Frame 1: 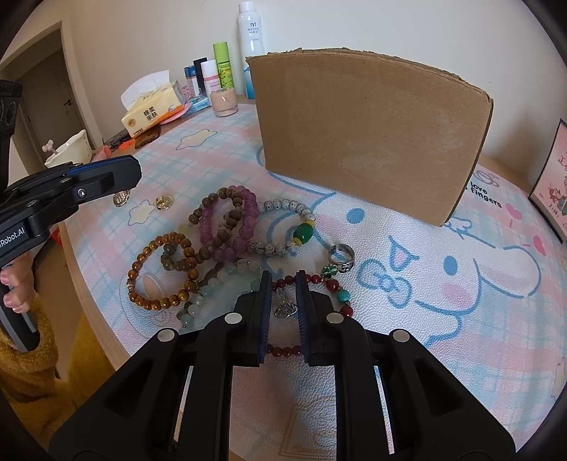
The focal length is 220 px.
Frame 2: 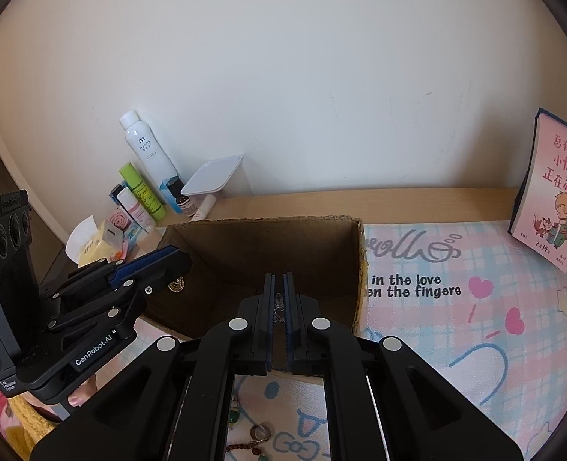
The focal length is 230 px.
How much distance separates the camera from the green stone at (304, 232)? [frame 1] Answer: Roughly 0.16 m
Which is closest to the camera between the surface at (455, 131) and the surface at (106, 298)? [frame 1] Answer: The surface at (455, 131)
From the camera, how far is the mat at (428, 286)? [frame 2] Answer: Roughly 0.20 m
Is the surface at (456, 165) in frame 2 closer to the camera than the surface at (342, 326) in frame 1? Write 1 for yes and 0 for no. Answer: 0
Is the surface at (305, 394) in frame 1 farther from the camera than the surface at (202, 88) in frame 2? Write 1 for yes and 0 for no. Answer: 0
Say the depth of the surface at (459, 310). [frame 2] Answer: Roughly 0.17 m
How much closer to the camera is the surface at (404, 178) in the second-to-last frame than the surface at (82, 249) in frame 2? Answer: 0.23 m
